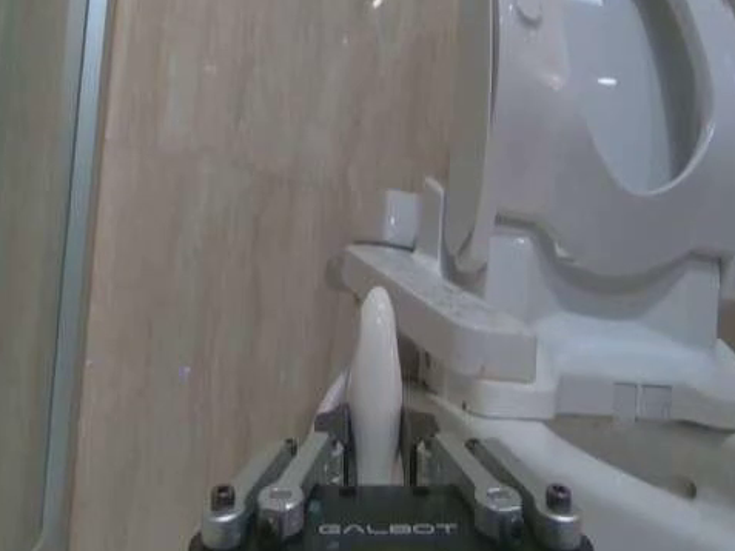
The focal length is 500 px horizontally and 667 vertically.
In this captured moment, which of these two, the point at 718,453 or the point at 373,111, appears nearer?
the point at 718,453

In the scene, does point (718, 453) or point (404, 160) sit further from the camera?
point (404, 160)

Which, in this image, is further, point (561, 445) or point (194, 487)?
point (194, 487)

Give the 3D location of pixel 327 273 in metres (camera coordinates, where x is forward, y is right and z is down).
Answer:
(0.698, -0.059, -0.002)

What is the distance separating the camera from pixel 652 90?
2.008ft

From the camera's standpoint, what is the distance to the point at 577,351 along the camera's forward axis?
0.509 meters

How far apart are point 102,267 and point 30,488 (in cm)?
20.0

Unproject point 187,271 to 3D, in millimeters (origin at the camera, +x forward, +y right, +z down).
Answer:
(635, -234, -4)

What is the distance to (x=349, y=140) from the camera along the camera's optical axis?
0.737m

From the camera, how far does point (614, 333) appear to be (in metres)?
0.558

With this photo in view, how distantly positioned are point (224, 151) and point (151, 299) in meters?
0.173

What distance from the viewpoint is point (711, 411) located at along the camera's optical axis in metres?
0.556

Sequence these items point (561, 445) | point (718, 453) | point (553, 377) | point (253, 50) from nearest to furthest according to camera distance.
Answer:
point (561, 445) < point (553, 377) < point (718, 453) < point (253, 50)

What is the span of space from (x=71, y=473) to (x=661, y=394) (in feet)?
2.205

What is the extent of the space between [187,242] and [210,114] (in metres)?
0.133

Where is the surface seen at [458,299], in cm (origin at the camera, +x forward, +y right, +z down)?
(38.8, 6.9, 1.4)

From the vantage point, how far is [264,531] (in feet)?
0.387

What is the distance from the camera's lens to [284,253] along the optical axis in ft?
2.240

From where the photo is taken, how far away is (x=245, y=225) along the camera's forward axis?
26.22 inches

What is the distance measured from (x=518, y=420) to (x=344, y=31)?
0.506 meters

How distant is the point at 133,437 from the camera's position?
1.961ft

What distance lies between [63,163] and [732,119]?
75.3 cm

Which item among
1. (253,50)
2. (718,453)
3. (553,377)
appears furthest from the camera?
(253,50)
